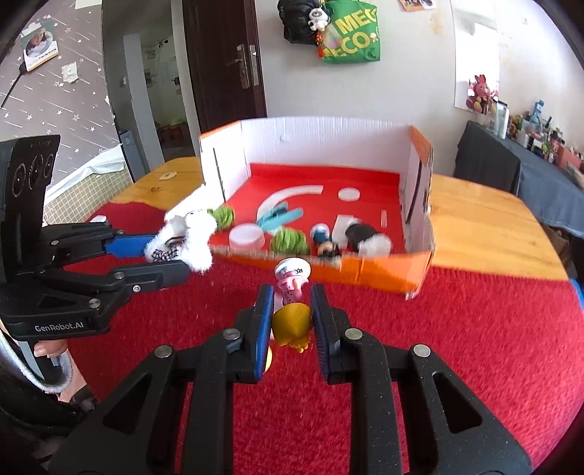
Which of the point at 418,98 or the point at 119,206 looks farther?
the point at 418,98

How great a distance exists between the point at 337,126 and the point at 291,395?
33.5 cm

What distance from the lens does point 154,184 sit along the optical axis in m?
0.473

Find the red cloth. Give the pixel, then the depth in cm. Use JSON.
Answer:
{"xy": [456, 346], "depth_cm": 13.1}

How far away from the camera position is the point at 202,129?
1590 mm

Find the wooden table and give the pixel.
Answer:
(485, 219)

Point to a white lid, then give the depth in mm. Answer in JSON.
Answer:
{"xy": [246, 235], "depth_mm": 240}

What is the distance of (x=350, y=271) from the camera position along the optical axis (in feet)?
0.552

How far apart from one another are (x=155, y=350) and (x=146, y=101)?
3036mm

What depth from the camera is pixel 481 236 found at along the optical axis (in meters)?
0.233

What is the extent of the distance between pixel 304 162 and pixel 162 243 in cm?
26.8

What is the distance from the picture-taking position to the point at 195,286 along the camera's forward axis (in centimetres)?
21.5

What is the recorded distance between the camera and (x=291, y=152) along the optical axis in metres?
0.354

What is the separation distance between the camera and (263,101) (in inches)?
41.70

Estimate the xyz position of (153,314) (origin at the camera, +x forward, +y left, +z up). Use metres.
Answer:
(0.187, 0.138, -0.082)

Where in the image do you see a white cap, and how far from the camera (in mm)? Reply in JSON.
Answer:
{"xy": [294, 266], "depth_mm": 121}

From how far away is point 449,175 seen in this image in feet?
3.694

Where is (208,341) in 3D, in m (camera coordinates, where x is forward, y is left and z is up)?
(0.071, 0.030, -0.039)

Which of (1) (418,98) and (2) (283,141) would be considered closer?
(2) (283,141)

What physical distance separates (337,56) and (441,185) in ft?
3.226

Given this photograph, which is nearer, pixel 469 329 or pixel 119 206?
pixel 469 329
